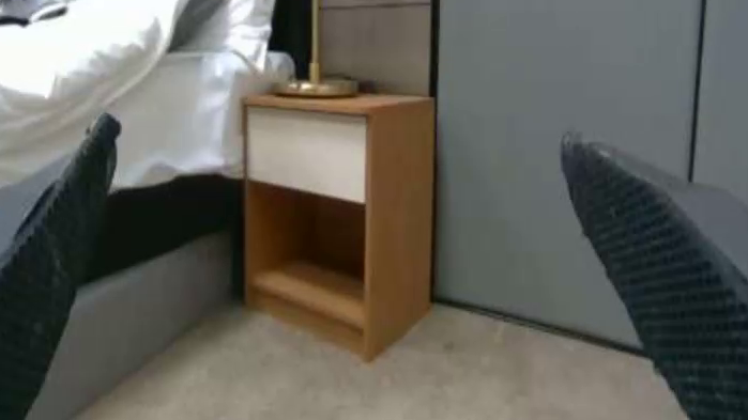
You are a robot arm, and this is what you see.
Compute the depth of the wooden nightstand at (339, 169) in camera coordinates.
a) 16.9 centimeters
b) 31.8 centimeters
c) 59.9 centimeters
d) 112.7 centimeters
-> d)
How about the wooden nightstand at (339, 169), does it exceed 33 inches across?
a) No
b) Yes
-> a)
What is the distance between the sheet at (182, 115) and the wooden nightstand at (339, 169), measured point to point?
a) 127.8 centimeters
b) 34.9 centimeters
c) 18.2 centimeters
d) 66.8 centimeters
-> b)
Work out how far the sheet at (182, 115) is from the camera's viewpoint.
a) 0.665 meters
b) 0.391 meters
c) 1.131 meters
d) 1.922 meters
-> c)
